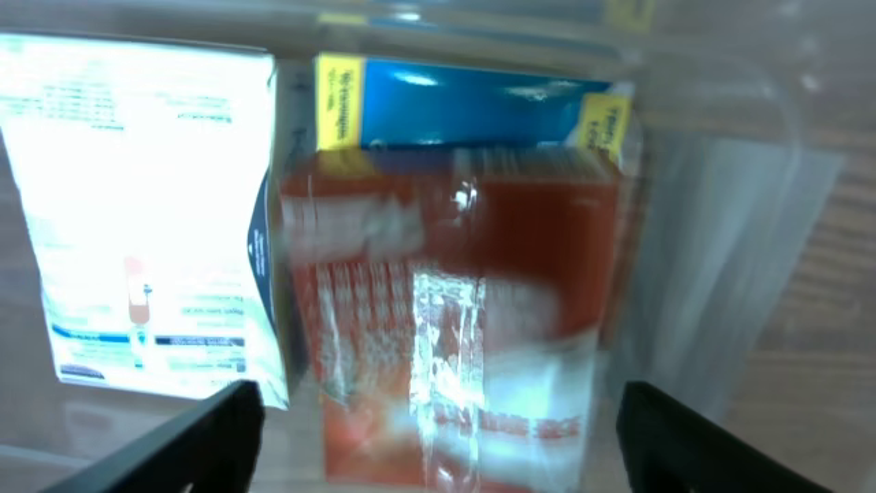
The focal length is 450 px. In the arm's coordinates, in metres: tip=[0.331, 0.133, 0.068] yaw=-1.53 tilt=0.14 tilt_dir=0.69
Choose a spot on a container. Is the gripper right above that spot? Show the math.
Container: at (743, 312)
Going straight down, the gripper lands at: (438, 371)
Offset right in the image ≈ 0.105 m
Offset up in the image ≈ -0.008 m (measured in the arm's xy plane; from this camera angle, the point appears above the landing spot)
Image right, in the arm's axes = (cos(yaw), sin(yaw)) = (cos(-1.53), sin(-1.53)) = (0.041, -0.999)
Image up, in the arm's axes = (-sin(yaw), cos(yaw)) = (0.999, 0.041)
Move = offset right × image right + offset up × image up = 0.105 × (0.041, -0.999) + (-0.008) × (0.999, 0.041) = (-0.004, -0.105) m
Target = tip + move = (0.331, 0.133) + (-0.004, -0.105) = (0.327, 0.028) m
Length of the move = √((-0.004)² + (-0.105)²) = 0.105 m
Lined up (within 0.02 m)? 0.105 ≥ 0.02, so no
